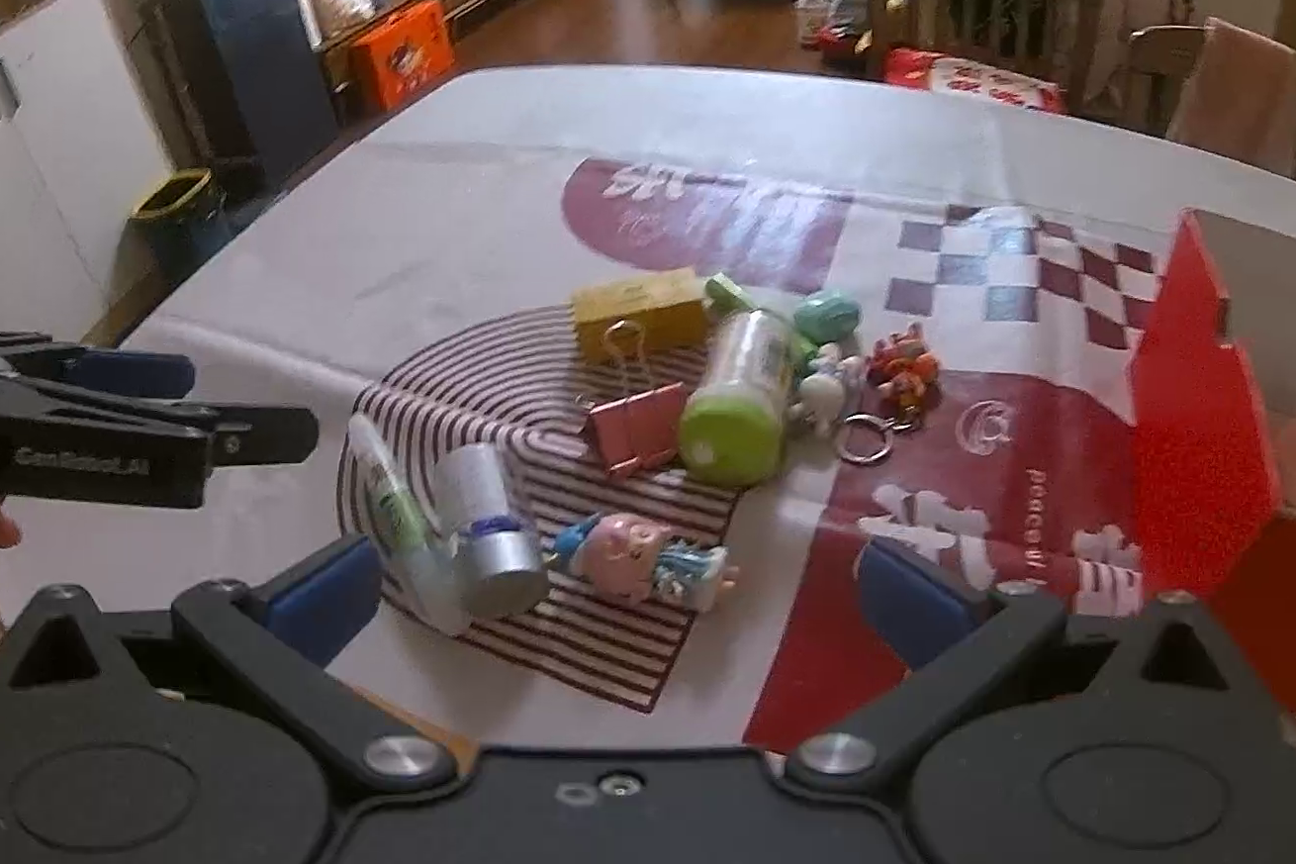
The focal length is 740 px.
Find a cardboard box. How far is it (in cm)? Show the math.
Position in the image: (663, 301)
Endpoints: (575, 328), (702, 303)
Size in pixels = sqrt((702 - 575)^2 + (328 - 303)^2) = 129 px
Actual size ≈ 6.8 cm
Depth = focal length * actual size / size in pixels = 740 * 6.8 / 129 = 39.0 cm
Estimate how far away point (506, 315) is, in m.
0.444
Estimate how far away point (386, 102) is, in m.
2.545
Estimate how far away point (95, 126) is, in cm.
154.9
